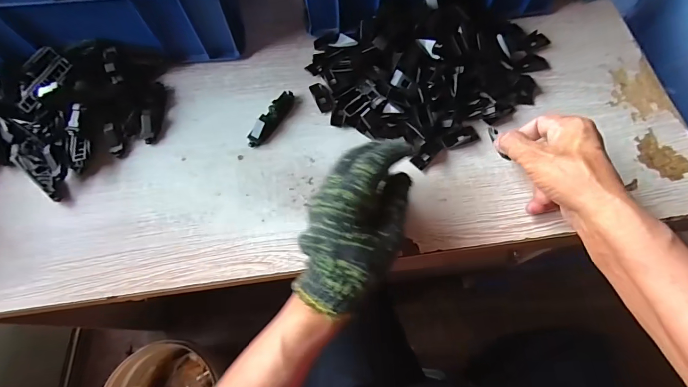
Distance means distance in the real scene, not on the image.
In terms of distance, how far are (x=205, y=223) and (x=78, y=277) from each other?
131 mm

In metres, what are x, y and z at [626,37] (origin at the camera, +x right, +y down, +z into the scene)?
(0.363, -0.200, 0.454)

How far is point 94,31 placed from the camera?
0.41 meters

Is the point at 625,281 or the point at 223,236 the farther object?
the point at 223,236

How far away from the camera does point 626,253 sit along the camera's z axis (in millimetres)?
271

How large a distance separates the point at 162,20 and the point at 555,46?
47.7cm

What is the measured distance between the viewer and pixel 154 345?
0.88m

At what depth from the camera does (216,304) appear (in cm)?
129.2

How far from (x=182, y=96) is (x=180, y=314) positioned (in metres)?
0.97

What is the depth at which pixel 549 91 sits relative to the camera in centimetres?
42.6

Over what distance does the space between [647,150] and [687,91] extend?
0.50 meters

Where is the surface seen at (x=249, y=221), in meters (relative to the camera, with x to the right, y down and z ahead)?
(-0.101, 0.031, 0.379)

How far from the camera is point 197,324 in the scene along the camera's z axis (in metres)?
1.23

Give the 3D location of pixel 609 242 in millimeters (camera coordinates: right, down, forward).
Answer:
(211, 39, 281)

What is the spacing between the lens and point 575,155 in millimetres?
306

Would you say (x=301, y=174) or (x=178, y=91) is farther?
(x=178, y=91)

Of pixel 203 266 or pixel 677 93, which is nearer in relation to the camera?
pixel 203 266

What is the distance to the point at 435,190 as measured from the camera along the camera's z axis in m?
0.39

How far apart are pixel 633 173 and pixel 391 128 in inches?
10.57

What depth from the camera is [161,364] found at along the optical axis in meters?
0.90

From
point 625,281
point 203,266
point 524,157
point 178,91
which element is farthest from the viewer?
point 178,91

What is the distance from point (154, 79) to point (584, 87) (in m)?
0.53

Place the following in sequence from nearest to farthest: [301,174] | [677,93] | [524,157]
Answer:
[524,157], [301,174], [677,93]
